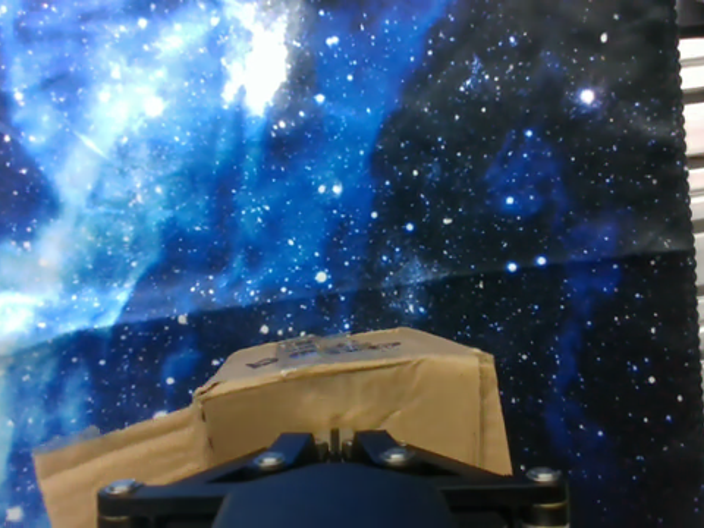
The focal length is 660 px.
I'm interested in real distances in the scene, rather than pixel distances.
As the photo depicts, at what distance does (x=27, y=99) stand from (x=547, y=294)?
31.2cm

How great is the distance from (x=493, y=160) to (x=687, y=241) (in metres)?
0.13

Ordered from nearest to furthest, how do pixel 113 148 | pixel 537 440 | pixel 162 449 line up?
pixel 162 449, pixel 113 148, pixel 537 440

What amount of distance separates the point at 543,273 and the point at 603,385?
0.08m

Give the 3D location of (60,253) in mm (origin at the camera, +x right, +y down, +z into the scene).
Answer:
(-158, -6, 359)

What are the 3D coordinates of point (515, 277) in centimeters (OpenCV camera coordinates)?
(9.7, 0.8, 39.3)

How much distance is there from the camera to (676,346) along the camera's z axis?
0.41 m

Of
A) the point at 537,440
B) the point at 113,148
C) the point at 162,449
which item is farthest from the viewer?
the point at 537,440

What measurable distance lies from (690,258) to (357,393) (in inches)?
10.97

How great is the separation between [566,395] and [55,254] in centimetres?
30.3

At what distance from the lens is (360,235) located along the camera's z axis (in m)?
0.38

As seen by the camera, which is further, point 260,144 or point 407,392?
point 260,144

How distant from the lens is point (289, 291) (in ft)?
1.23

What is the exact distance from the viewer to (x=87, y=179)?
14.18 inches

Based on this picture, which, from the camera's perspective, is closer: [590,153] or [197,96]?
[197,96]

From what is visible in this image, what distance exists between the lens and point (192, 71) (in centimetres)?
36.6

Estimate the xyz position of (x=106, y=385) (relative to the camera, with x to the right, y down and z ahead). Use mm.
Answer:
(-135, 66, 364)

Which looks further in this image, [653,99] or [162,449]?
[653,99]

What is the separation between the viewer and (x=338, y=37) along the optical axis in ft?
1.24

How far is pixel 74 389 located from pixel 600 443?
0.31m

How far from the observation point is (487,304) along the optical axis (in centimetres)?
39.1

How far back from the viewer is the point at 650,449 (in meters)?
0.41

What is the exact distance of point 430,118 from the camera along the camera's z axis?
1.260 feet
